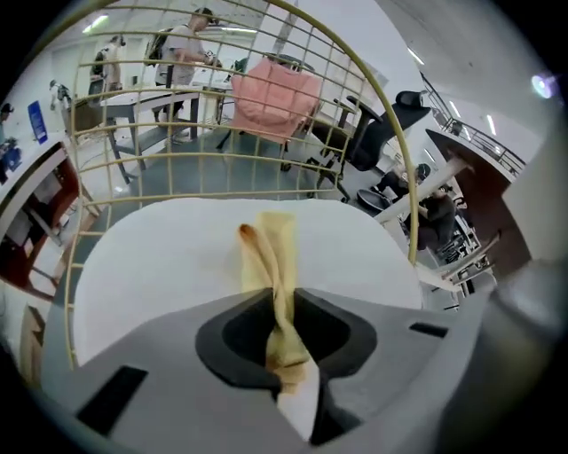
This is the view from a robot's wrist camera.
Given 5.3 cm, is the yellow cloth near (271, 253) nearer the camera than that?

no

